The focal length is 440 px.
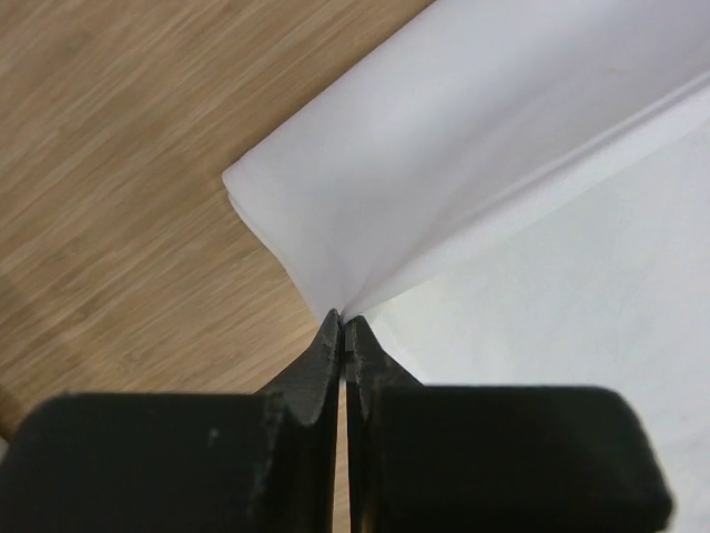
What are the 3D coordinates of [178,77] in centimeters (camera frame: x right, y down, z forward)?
(-7.6, -8.1, 18.3)

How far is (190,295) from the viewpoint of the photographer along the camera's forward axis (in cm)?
21.6

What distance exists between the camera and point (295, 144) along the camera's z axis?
0.190m

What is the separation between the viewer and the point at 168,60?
0.596 ft

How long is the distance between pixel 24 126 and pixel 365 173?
6.03 inches

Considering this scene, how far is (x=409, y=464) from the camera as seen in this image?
3.2 centimetres

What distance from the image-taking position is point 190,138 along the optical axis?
191mm

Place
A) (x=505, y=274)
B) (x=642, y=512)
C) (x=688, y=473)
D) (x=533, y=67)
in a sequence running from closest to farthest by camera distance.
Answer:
1. (x=642, y=512)
2. (x=533, y=67)
3. (x=505, y=274)
4. (x=688, y=473)

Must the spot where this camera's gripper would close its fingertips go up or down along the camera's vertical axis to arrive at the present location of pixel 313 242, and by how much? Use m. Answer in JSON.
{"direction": "up", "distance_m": 0.031}

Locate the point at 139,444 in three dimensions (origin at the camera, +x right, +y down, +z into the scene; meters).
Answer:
(-0.016, 0.013, 0.031)

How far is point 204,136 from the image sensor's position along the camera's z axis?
191 mm

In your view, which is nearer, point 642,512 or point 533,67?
point 642,512

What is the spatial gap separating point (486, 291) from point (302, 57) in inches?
5.25

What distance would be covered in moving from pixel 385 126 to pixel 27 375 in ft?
0.755

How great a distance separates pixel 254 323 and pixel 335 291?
45 mm

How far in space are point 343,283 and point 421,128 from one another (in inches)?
3.11

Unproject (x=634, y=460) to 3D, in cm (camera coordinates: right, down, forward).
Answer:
(2.0, 1.4, 3.1)

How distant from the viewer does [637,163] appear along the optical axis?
0.618 ft

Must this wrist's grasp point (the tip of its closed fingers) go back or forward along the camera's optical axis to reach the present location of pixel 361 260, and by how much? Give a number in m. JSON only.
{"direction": "forward", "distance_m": 0.057}

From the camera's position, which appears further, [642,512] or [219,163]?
[219,163]

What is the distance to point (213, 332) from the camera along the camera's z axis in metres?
0.222

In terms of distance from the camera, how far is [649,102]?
179mm

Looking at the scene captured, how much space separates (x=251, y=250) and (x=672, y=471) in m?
0.260

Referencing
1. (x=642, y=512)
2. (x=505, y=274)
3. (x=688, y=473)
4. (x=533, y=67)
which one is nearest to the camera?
(x=642, y=512)

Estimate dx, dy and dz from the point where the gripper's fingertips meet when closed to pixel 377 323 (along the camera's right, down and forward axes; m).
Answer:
(0.014, 0.009, 0.066)

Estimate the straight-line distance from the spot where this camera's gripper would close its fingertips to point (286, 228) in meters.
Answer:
0.071
